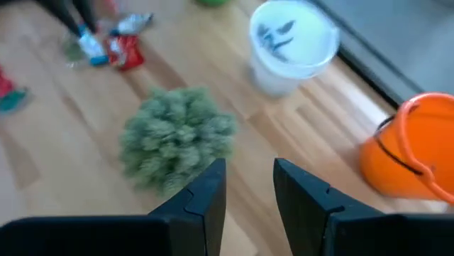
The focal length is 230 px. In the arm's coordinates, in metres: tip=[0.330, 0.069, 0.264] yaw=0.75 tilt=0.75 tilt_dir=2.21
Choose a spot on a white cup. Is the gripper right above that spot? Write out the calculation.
White cup: pixel (309, 52)
Where the gripper would land: (220, 205)
Offset right in the image ≈ 0.162 m
Offset up in the image ≈ 0.277 m
Image right, in the arm's axes = (cos(yaw), sin(yaw)) = (cos(0.75), sin(0.75)) = (0.732, 0.682)
Image up, in the arm's axes = (-sin(yaw), cos(yaw)) = (-0.682, 0.732)
Move = offset right × image right + offset up × image up = 0.162 × (0.732, 0.682) + 0.277 × (-0.682, 0.732) = (-0.070, 0.313) m
New position = tip + move = (0.330, 0.069) + (-0.070, 0.313) = (0.260, 0.382) m
Distance to move = √((-0.070)² + 0.313²) = 0.321 m
Lined up (within 0.02 m)? 0.321 ≥ 0.02, so no
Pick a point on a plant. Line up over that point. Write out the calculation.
Plant: pixel (175, 137)
Where the gripper would land: (220, 205)
Offset right in the image ≈ -0.060 m
Offset up in the image ≈ 0.064 m
Image right, in the arm's axes = (cos(yaw), sin(yaw)) = (cos(0.75), sin(0.75)) = (0.732, 0.682)
Image up, in the arm's axes = (-sin(yaw), cos(yaw)) = (-0.682, 0.732)
Move = offset right × image right + offset up × image up = -0.060 × (0.732, 0.682) + 0.064 × (-0.682, 0.732) = (-0.088, 0.006) m
New position = tip + move = (0.330, 0.069) + (-0.088, 0.006) = (0.242, 0.075) m
Distance to move = √((-0.088)² + 0.006²) = 0.088 m
Lined up before the move (within 0.02 m)? 0.088 ≥ 0.02, so no
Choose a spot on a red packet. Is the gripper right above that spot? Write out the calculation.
Red packet: pixel (125, 55)
Where the gripper would land: (220, 205)
Offset right in the image ≈ -0.185 m
Offset up in the image ≈ 0.263 m
Image right, in the arm's axes = (cos(yaw), sin(yaw)) = (cos(0.75), sin(0.75)) = (0.732, 0.682)
Image up, in the arm's axes = (-sin(yaw), cos(yaw)) = (-0.682, 0.732)
Move = offset right × image right + offset up × image up = -0.185 × (0.732, 0.682) + 0.263 × (-0.682, 0.732) = (-0.315, 0.066) m
New position = tip + move = (0.330, 0.069) + (-0.315, 0.066) = (0.015, 0.135) m
Distance to move = √((-0.315)² + 0.066²) = 0.322 m
Lined up (within 0.02 m)? 0.322 ≥ 0.02, so no
